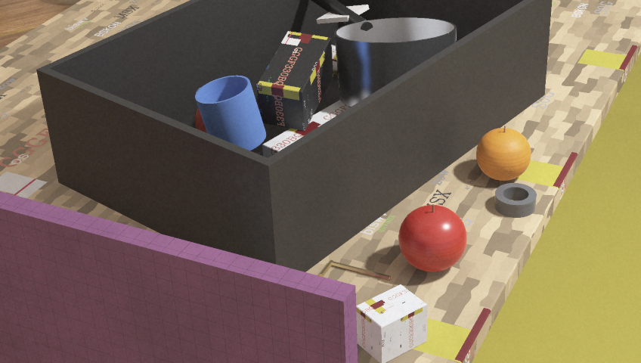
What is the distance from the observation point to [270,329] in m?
0.808

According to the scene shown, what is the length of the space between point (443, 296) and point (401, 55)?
1.206 feet

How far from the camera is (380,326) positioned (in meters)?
1.118

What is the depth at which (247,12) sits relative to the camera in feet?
5.409

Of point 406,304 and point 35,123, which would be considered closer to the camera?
point 406,304

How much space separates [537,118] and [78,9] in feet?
2.913

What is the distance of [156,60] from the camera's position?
5.030 feet

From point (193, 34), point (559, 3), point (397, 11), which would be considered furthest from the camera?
point (559, 3)

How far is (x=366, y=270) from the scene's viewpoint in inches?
50.23

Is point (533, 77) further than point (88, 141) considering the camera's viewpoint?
Yes

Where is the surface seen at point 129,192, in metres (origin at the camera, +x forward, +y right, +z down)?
(1.371, -0.240, 0.014)

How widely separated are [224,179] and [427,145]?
0.312 m

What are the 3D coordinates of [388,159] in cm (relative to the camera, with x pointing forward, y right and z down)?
(135.1, 8.5, -2.7)

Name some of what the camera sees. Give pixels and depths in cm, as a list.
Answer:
- tile (342, 17): 162.4 cm
- mug (232, 113): 138.9 cm

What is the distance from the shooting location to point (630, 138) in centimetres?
274.4

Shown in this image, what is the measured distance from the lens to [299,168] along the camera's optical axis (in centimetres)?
121.0

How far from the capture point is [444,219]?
4.075 ft

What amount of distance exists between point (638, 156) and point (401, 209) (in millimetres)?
1447
